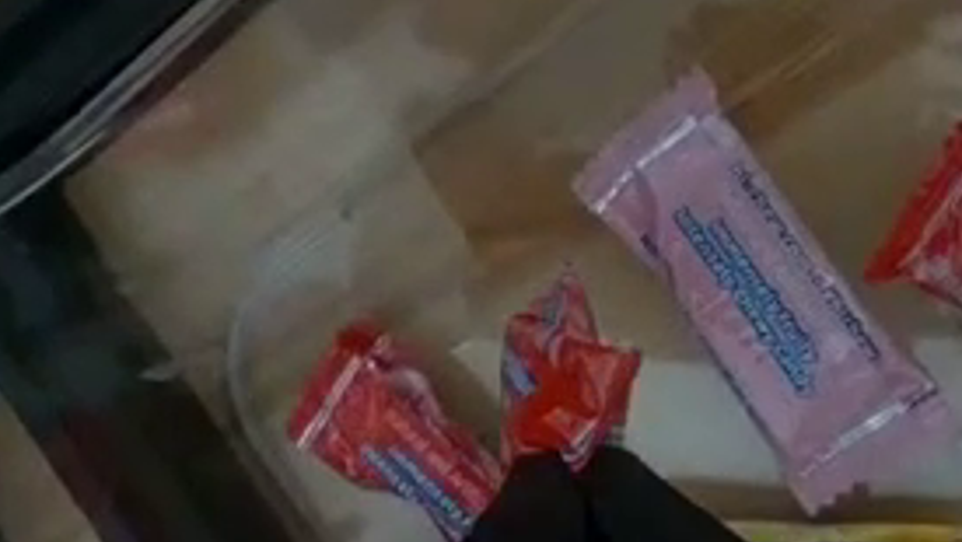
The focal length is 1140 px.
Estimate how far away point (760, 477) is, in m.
0.181
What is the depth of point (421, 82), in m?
0.184
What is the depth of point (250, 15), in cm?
18.9
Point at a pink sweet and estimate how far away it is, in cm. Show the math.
Pixel: (844, 403)
Opposite edges: (633, 119), (886, 471)
Apparent size = √((886 - 633)² + (471 - 119)²) = 433 px
Physical size ≈ 6.6 cm
Depth = focal length · physical size / apparent size = 1140 · 6.6 / 433 = 17.4 cm
